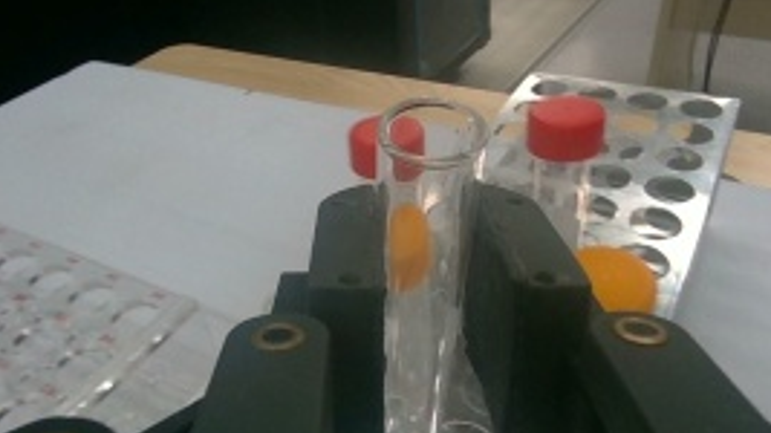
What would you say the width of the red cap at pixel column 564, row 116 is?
Probably around 0.019 m.
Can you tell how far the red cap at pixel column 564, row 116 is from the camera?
About 0.170 m from the camera.
